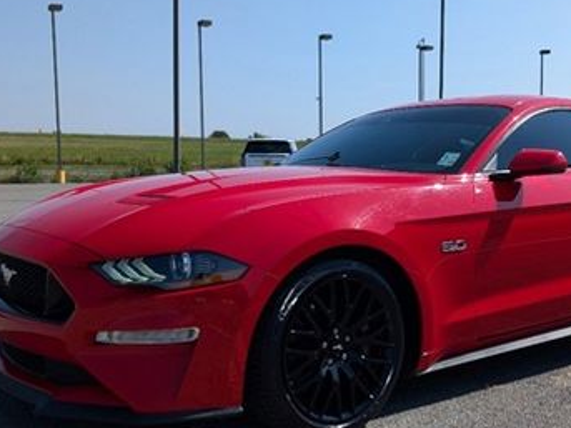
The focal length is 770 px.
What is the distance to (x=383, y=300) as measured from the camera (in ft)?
10.9

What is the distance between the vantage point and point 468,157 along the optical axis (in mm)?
3814

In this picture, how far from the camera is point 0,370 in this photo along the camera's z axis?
329 centimetres

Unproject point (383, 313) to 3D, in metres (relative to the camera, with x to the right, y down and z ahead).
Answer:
(0.43, 0.43, 3.34)

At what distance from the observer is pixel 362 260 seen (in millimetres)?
3343

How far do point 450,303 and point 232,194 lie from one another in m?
1.12

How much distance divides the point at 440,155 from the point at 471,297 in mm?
774

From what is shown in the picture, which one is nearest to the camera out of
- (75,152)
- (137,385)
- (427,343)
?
(137,385)

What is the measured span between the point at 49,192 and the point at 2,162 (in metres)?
31.8

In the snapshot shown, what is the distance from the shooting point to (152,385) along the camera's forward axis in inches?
114

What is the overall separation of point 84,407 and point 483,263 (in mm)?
1868

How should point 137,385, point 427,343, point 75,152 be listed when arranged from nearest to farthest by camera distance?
point 137,385 < point 427,343 < point 75,152

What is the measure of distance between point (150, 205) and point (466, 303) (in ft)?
4.95

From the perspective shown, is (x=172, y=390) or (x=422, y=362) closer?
(x=172, y=390)

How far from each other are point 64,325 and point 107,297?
0.22 meters

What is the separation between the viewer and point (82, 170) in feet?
135

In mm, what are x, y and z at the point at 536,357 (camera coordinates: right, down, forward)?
(1454, 829, 4367)

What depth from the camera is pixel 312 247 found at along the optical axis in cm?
312

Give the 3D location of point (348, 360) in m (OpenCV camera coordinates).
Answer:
(0.27, 0.62, 3.29)

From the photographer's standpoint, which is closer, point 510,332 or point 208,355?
point 208,355

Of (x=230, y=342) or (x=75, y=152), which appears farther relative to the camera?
(x=75, y=152)

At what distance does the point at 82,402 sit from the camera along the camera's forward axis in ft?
9.71

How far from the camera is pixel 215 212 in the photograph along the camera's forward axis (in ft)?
10.2
